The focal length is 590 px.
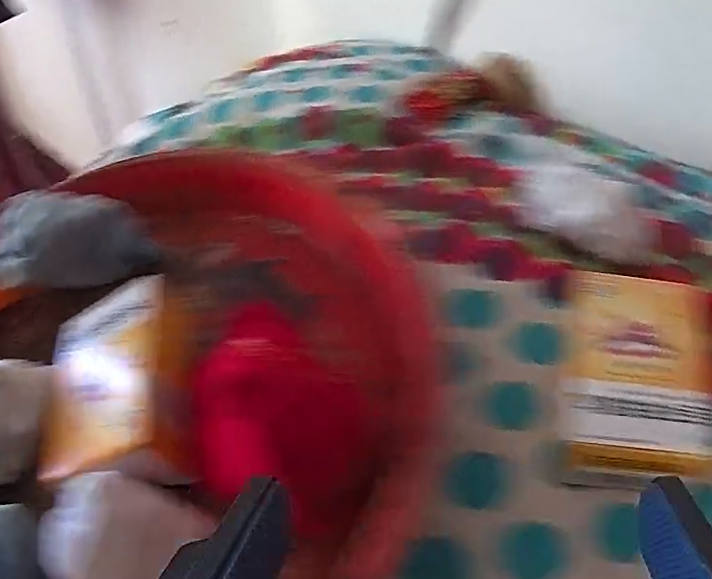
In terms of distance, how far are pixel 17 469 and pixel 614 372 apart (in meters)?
0.243

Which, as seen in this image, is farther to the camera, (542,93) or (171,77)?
(171,77)

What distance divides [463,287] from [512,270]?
1.05 inches

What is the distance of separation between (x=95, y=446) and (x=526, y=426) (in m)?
0.164

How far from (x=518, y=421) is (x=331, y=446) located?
0.274 feet

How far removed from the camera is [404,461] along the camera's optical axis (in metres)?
0.173

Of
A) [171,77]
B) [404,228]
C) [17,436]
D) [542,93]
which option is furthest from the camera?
[171,77]

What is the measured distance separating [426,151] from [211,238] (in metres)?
0.139

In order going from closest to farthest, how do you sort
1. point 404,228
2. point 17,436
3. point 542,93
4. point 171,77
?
point 17,436, point 404,228, point 542,93, point 171,77

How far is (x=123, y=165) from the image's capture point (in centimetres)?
33.9

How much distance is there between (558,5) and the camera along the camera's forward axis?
336 millimetres

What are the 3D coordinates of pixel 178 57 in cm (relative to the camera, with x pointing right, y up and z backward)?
(-24.3, 30.4, -71.9)

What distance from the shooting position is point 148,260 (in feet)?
1.035

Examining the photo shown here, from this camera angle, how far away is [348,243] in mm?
284

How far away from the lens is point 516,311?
264 mm

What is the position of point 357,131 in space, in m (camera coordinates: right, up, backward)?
(-0.001, 0.102, -0.376)

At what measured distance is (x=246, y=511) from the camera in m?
0.097

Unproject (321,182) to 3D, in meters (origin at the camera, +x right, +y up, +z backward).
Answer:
(-0.018, 0.052, -0.290)

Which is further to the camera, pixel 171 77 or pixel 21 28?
pixel 21 28

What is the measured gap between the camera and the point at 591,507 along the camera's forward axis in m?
0.190

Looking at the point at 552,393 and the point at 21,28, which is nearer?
the point at 552,393

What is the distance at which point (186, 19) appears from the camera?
25.82 inches

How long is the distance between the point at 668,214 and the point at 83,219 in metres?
0.317
